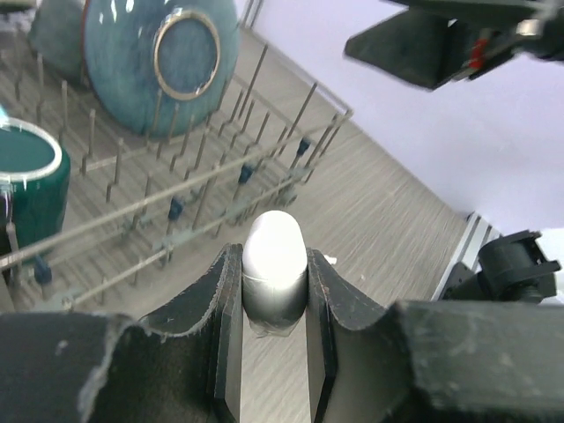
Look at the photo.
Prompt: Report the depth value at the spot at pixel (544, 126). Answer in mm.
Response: It's roughly 619 millimetres from the lens.

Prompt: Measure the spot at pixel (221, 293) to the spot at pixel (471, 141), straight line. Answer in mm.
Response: Roughly 742 millimetres in a straight line.

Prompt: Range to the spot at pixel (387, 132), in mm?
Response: Maybe 788 millimetres.

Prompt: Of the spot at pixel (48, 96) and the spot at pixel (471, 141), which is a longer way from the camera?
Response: The spot at pixel (471, 141), it's more distant.

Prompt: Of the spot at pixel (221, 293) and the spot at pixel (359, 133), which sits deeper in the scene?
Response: The spot at pixel (359, 133) is the farther one.

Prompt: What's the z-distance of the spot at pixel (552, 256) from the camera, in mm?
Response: The spot at pixel (552, 256) sits about 408 millimetres away.

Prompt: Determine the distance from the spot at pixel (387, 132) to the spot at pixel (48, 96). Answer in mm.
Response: I'd say 643 millimetres.

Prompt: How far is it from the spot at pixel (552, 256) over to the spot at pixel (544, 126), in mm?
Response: ~333 millimetres

